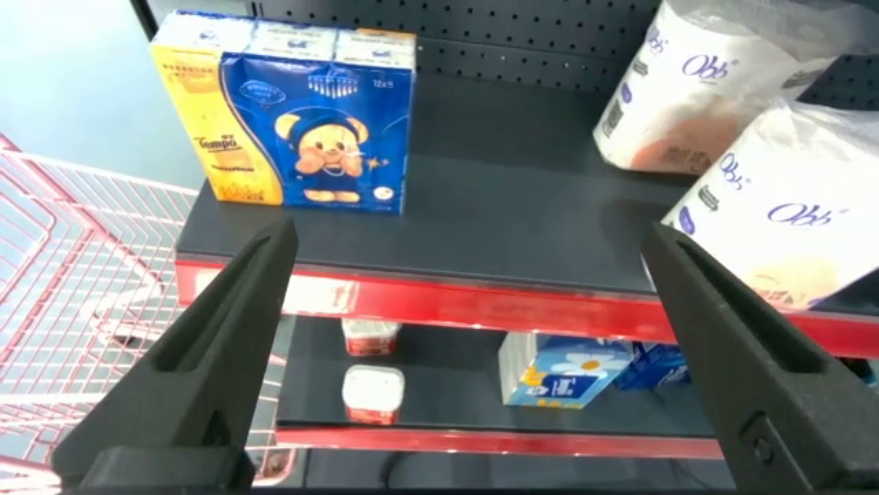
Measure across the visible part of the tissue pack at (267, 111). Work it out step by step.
Actual size ≈ 16.1 cm
Opposite edges: (173, 102), (408, 125)
Apparent size = sqrt((408 - 173)^2 + (125 - 102)^2) = 236 px
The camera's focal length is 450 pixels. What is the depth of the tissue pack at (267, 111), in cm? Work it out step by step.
Depth = focal length * actual size / apparent size = 450 * 16.1 / 236 = 30.7 cm
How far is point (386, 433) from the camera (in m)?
0.70
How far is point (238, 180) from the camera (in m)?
0.36
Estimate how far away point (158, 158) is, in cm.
96.2
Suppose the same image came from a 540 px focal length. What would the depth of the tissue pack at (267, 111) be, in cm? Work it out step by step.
Depth = focal length * actual size / apparent size = 540 * 16.1 / 236 = 36.8 cm
